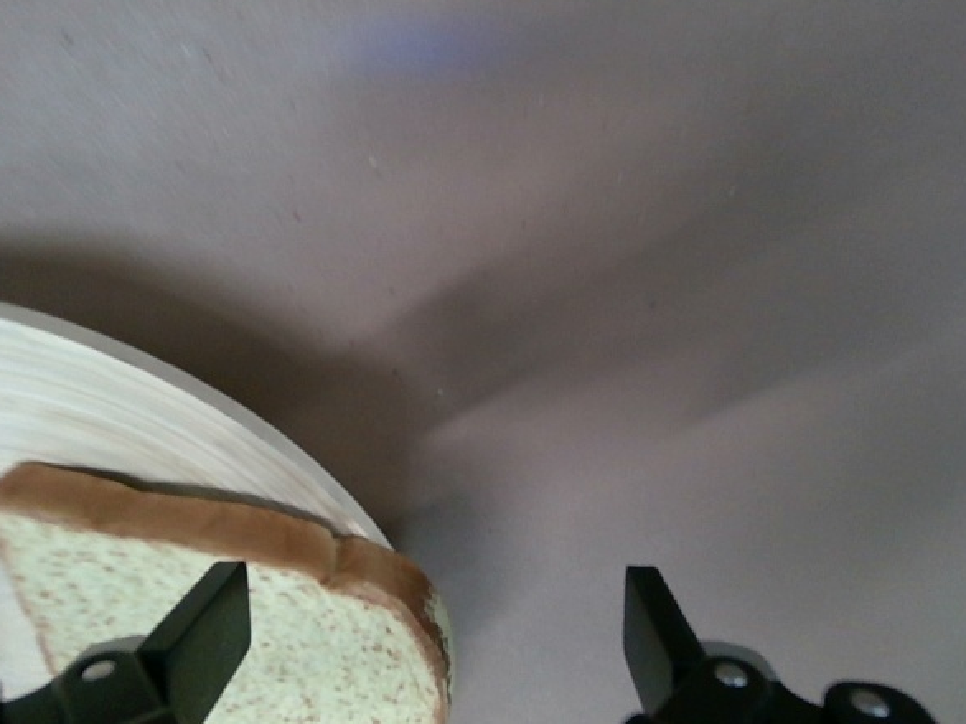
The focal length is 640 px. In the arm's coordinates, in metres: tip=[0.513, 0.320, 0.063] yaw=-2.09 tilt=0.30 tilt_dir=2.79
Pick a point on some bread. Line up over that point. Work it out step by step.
Bread: pixel (345, 662)
Where the gripper would land: (441, 437)
Offset right in the picture ≈ -0.030 m
Offset up in the picture ≈ -0.042 m
Picture right, in the arm's axes = (cos(yaw), sin(yaw)) = (cos(-2.09), sin(-2.09)) = (-0.496, -0.868)
Picture up, in the arm's axes = (-sin(yaw), cos(yaw)) = (0.868, -0.496)
Move = offset right × picture right + offset up × picture up = -0.030 × (-0.496, -0.868) + (-0.042) × (0.868, -0.496) = (-0.022, 0.047) m
New position = tip + move = (0.513, 0.320) + (-0.022, 0.047) = (0.491, 0.367) m
Distance to move = √((-0.022)² + 0.047²) = 0.052 m
Lined up to begin with (within 0.02 m)? 0.052 ≥ 0.02, so no
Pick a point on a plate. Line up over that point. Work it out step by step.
Plate: pixel (45, 390)
Where the gripper would land: (441, 437)
Offset right in the picture ≈ -0.108 m
Offset up in the picture ≈ 0.041 m
Picture right, in the arm's axes = (cos(yaw), sin(yaw)) = (cos(-2.09), sin(-2.09)) = (-0.496, -0.868)
Picture up, in the arm's axes = (-sin(yaw), cos(yaw)) = (0.868, -0.496)
Move = offset right × picture right + offset up × picture up = -0.108 × (-0.496, -0.868) + 0.041 × (0.868, -0.496) = (0.089, 0.073) m
New position = tip + move = (0.513, 0.320) + (0.089, 0.073) = (0.602, 0.393) m
Distance to move = √(0.089² + 0.073²) = 0.115 m
Lined up to begin with (within 0.02 m)? 0.115 ≥ 0.02, so no
